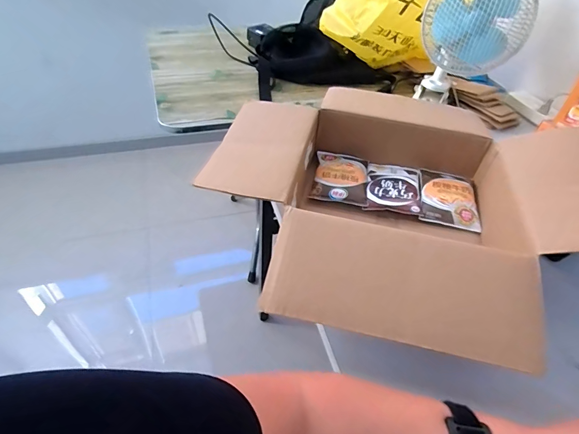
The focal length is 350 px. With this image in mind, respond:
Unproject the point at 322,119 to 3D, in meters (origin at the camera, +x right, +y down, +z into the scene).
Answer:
(0.061, -0.178, 0.644)

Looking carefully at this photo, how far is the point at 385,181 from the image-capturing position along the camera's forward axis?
24.68 inches

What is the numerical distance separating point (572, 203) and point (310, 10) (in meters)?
0.888

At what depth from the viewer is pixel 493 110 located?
2.764 feet

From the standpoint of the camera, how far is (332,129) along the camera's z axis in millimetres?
661

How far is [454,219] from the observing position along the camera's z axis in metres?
0.580

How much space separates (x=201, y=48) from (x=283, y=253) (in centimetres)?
85.3

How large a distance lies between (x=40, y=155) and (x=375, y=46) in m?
1.846

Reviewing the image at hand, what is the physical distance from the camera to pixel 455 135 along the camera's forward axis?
0.622m

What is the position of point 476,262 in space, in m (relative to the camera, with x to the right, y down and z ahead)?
(0.212, 0.052, 0.397)

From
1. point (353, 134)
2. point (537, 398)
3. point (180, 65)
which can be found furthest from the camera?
point (180, 65)

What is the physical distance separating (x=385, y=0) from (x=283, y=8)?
106.5 centimetres

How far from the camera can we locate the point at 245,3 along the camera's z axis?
170.1cm

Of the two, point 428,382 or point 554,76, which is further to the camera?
point 554,76

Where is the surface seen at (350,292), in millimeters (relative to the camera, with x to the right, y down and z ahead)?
(68, 84, 393)

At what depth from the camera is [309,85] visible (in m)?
0.973

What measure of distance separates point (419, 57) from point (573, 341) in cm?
83.9

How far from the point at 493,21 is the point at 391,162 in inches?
14.66

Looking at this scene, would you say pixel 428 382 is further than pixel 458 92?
No

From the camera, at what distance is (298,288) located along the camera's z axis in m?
0.393

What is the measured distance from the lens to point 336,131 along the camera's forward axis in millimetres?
664

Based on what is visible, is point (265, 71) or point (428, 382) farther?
point (265, 71)

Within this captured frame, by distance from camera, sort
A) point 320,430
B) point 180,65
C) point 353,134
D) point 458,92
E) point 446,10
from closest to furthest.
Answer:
point 320,430
point 353,134
point 446,10
point 458,92
point 180,65
